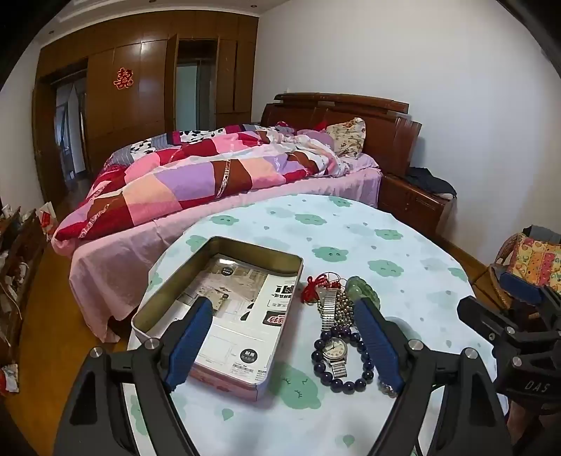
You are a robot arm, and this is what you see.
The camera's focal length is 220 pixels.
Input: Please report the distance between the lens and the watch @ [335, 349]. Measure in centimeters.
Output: 22.8
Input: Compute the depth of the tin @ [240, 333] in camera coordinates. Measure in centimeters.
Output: 23.7
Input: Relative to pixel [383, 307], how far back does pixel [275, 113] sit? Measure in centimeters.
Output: 212.3
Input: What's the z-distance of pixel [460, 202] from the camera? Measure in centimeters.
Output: 126.4
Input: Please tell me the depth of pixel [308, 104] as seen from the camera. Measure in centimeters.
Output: 203.3
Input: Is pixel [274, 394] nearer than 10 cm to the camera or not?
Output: no
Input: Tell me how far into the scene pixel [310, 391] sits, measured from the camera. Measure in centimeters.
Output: 18.5
